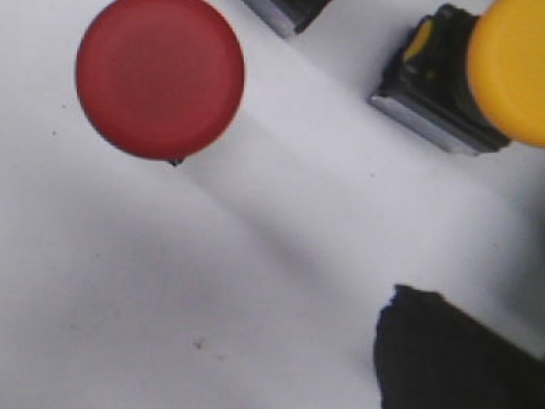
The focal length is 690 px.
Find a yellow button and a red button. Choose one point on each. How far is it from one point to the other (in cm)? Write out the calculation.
Yellow button: at (544, 48), depth ~ 15.7 cm
Red button: at (161, 60), depth ~ 15.4 cm
Offset in the image plane ~ 8.6 cm
Depth offset = 15.7 - 15.4 = 0.3 cm
Distance = sqrt(offset in the image plane**2 + depth offset**2) = sqrt(8.6**2 + 0.3**2) = 8.6 cm
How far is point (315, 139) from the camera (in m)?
0.23
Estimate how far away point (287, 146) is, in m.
0.23
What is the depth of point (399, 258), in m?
0.23
